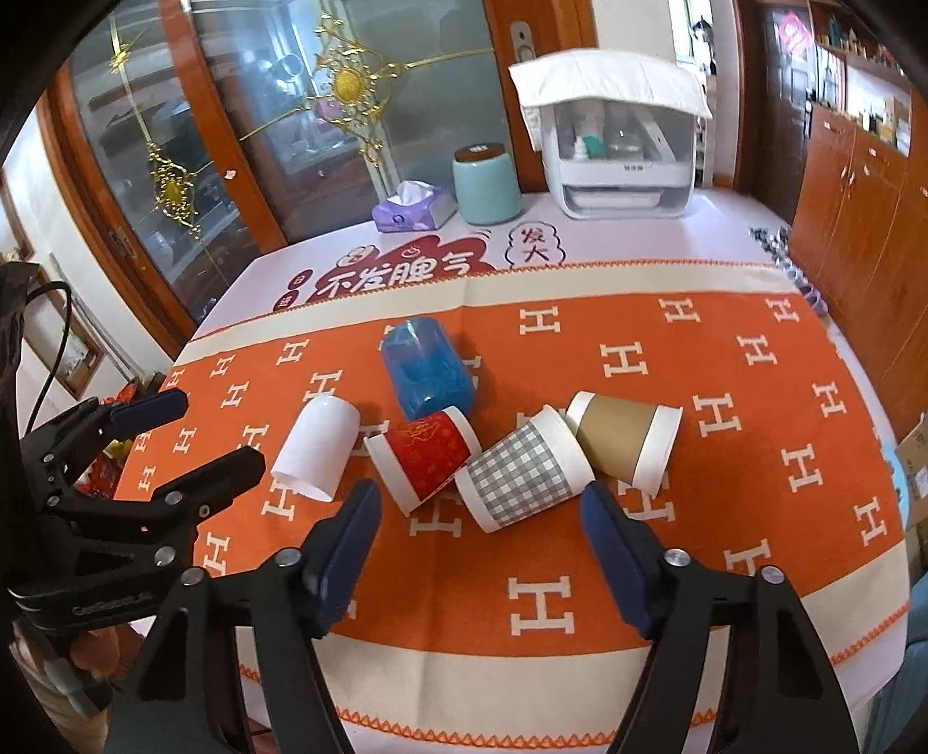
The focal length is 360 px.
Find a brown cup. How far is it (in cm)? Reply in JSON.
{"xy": [627, 441], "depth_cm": 23.9}
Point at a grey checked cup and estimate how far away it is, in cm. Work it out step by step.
Position in the image: (525, 476)
Edge pixels: (471, 515), (576, 439)
Apparent size = √((576 − 471)² + (515 − 439)²) = 130 px
Real size ≈ 9.0 cm
Distance from the camera = focal length × real size / apparent size = 360 × 9.0 / 130 = 24.9 cm
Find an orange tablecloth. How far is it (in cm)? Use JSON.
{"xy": [725, 522], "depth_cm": 23.5}
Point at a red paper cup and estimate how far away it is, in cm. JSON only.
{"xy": [427, 459], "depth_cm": 26.6}
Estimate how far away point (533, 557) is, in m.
0.258
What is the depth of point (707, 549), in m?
0.227
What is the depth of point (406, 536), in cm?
28.8
